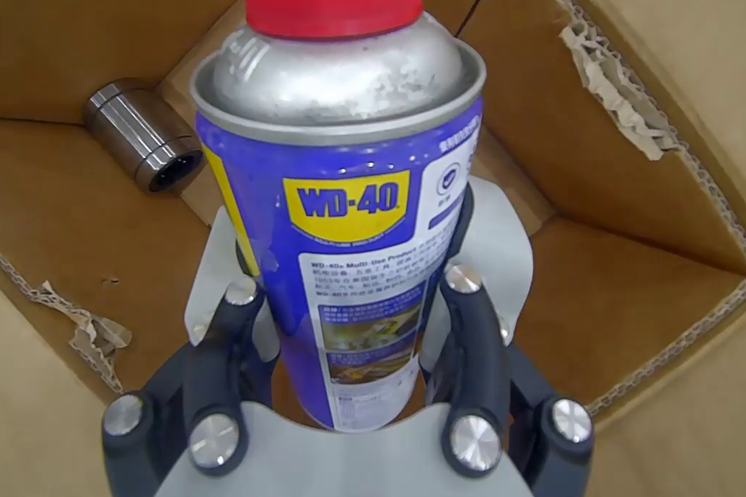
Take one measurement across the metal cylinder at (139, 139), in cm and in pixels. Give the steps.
True size ≈ 5.3 cm
Endpoints: (116, 161), (173, 110)
Size in pixels = √((173 - 116)² + (161 - 110)²) = 76 px
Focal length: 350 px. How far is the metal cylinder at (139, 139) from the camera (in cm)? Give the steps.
Distance = focal length × true size / size in pixels = 350 × 5.3 / 76 = 24.4 cm
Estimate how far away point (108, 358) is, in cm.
15.0
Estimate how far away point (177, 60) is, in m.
0.26
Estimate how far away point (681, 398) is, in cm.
10.5
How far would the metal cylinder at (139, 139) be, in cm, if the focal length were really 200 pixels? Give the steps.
Distance = focal length × true size / size in pixels = 200 × 5.3 / 76 = 13.9 cm
